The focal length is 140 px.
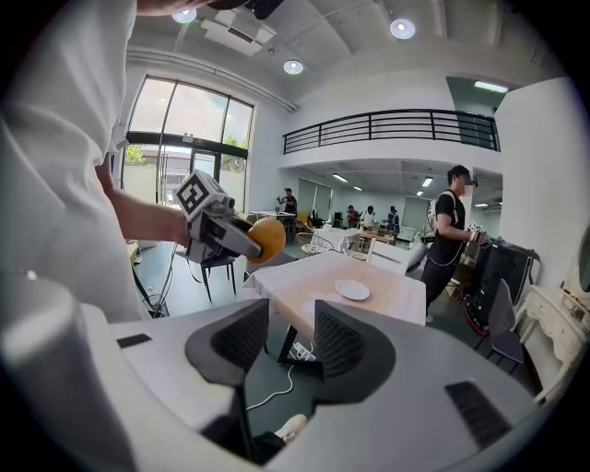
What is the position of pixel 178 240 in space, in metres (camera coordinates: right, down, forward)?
(-0.222, 0.012, 0.222)

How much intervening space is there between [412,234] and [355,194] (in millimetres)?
3440

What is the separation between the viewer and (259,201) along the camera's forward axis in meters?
4.595

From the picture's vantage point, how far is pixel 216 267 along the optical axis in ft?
6.816

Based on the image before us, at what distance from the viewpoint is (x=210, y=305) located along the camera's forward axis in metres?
1.290

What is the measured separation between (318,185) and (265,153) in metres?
3.052

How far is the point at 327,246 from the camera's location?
2.266 m

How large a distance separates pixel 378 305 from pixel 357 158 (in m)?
3.592

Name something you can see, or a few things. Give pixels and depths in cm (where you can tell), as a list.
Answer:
- white cable (291, 384)
- orange (268, 239): 22.5 cm

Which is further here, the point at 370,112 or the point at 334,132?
the point at 334,132

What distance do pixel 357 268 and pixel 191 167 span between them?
14.502 feet

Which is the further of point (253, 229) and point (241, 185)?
point (241, 185)

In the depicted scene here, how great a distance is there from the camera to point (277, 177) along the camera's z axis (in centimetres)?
488.0

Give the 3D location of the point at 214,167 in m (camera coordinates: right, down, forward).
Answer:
(-2.333, -1.936, 3.515)

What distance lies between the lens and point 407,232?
18.701ft

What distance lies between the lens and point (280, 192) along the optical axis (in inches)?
201.04

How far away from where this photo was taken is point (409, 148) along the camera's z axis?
7.316 ft

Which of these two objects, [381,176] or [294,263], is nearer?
[294,263]
